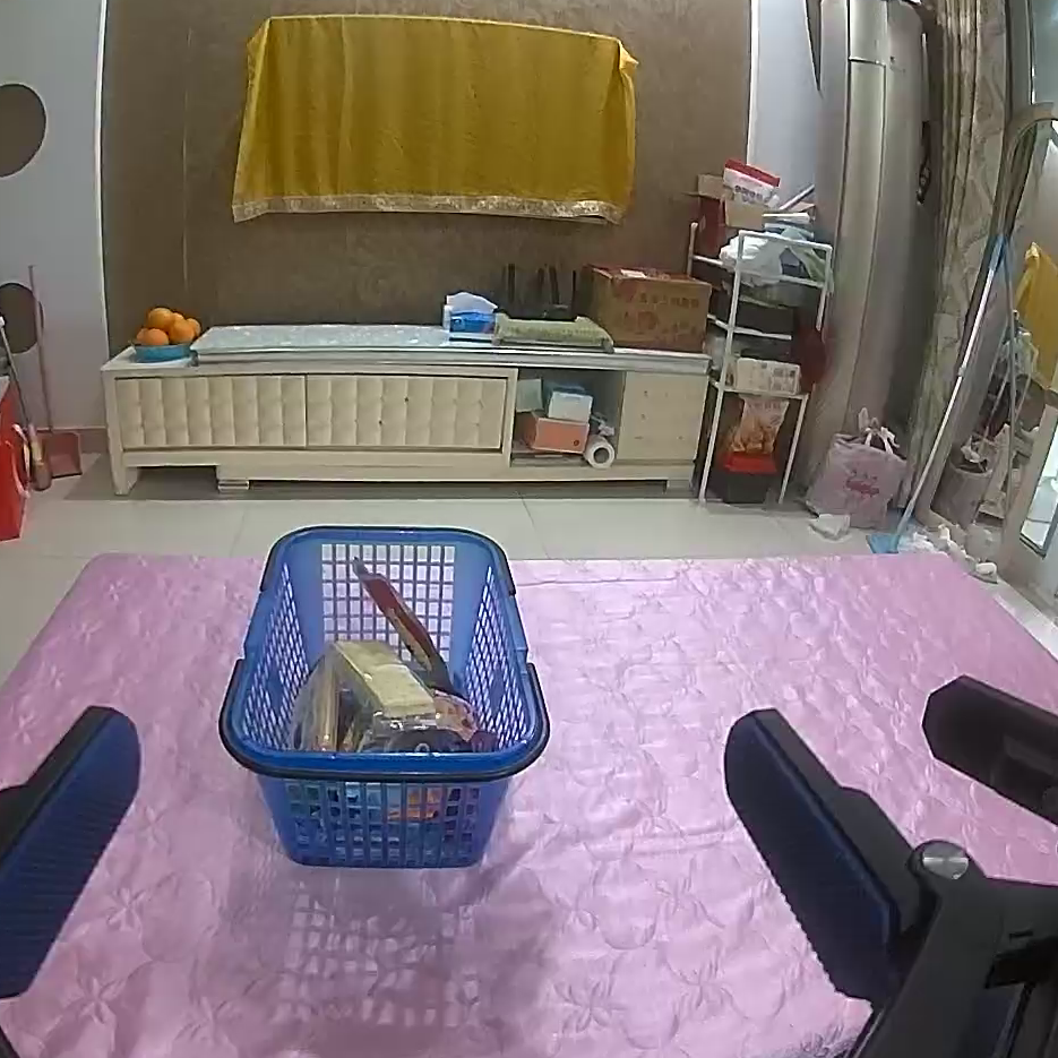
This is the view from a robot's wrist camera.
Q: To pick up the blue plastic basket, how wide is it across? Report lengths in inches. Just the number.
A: 7.1
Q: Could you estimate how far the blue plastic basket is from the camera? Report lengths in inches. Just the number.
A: 14.1
